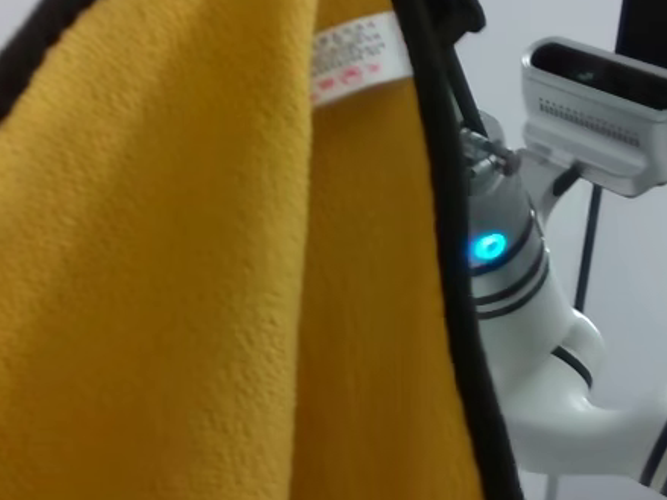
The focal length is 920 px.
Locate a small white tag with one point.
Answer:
(359, 58)

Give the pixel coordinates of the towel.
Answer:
(164, 354)

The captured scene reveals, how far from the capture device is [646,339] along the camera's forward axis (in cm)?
137.1

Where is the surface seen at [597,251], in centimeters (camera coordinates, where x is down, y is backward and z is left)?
(0.3, -144.9, -41.2)

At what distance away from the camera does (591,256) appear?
4.750ft

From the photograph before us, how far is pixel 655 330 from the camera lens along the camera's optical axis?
4.512 feet

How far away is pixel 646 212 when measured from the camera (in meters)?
1.462

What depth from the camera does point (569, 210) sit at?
35.04 inches

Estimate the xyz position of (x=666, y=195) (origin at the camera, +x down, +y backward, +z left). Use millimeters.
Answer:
(-86, -1472, -524)

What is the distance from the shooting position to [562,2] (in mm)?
1011

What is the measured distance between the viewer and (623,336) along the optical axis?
1.380 m

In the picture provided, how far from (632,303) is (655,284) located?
0.045 meters

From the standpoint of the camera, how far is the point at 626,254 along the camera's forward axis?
4.711ft
